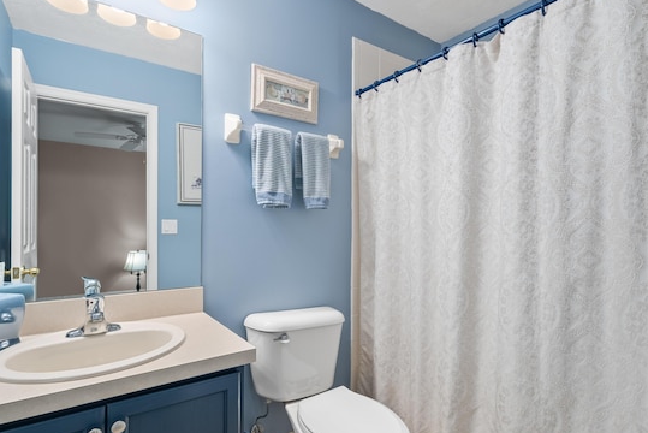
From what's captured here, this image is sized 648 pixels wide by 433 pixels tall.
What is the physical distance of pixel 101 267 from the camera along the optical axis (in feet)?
3.99

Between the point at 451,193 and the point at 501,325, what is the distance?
1.77 ft

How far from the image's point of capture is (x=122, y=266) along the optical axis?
125 cm

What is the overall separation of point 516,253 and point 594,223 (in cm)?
24

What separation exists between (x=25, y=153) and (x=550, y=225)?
1.74 meters

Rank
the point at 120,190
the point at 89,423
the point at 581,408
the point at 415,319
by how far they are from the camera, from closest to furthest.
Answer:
the point at 89,423
the point at 581,408
the point at 120,190
the point at 415,319

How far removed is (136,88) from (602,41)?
158 centimetres

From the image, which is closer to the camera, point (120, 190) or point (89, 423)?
point (89, 423)

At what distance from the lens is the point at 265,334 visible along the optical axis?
1415 millimetres

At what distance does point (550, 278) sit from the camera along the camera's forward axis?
1.07 metres

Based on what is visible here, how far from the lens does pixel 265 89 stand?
1.55 m

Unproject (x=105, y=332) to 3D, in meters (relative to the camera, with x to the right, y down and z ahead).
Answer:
(-0.71, 0.38, 1.08)

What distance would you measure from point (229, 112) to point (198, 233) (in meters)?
0.55

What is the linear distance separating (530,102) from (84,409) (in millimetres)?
1573

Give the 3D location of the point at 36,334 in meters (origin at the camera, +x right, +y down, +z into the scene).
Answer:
(-0.93, 0.38, 1.07)

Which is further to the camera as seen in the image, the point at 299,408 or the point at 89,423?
the point at 299,408

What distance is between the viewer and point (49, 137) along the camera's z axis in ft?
3.77

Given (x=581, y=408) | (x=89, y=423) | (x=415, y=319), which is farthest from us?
(x=415, y=319)

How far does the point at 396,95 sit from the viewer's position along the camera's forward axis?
1.70 meters

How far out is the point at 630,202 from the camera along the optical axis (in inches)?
37.1

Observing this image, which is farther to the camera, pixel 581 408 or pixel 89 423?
pixel 581 408

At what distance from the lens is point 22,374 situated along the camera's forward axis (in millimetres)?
763

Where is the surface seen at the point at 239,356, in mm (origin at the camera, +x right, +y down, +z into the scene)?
(-244, 407, 958)
